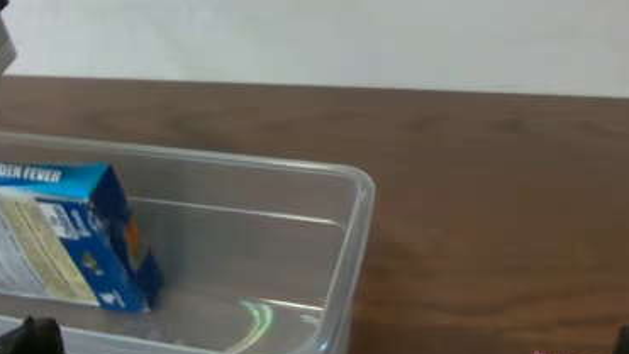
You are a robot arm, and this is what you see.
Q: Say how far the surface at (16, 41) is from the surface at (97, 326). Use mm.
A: 449 mm
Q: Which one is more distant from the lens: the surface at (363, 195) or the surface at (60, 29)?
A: the surface at (60, 29)
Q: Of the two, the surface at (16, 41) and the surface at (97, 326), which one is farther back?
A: the surface at (16, 41)
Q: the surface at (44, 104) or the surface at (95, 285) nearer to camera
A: the surface at (95, 285)
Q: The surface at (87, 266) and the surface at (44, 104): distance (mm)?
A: 355 mm
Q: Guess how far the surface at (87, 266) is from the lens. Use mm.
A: 300 mm
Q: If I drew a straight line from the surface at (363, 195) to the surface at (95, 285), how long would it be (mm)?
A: 164 mm
